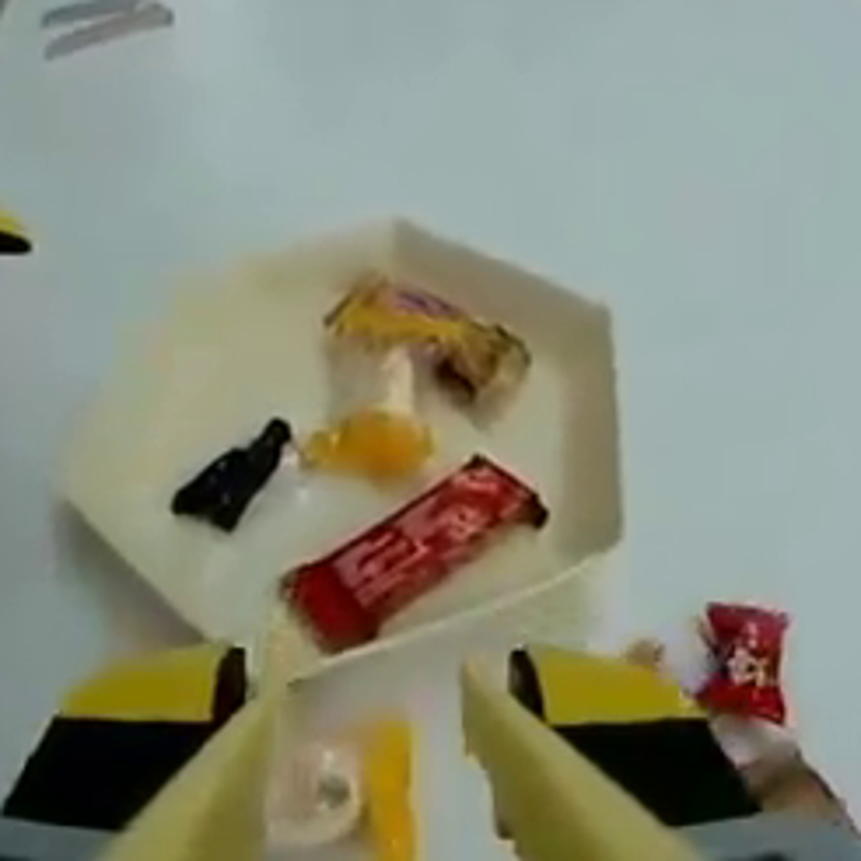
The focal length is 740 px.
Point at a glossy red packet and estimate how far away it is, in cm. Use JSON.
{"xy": [740, 659], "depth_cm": 19.9}
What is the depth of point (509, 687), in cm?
9.6
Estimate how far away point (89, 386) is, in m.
0.32
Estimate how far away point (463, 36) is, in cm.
63.9
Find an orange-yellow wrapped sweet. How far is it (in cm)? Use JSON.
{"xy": [386, 796], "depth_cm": 17.3}
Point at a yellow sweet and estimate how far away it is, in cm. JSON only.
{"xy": [372, 446], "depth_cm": 26.9}
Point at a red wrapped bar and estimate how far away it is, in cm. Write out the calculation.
Pixel: (411, 551)
Endpoints: (306, 622), (521, 483)
Size in the image = sqrt((521 - 306)**2 + (622 - 483)**2) = 256 px
Real size ~ 8.6 cm
Distance = focal length * real size / size in the image = 740 * 8.6 / 256 = 24.9 cm
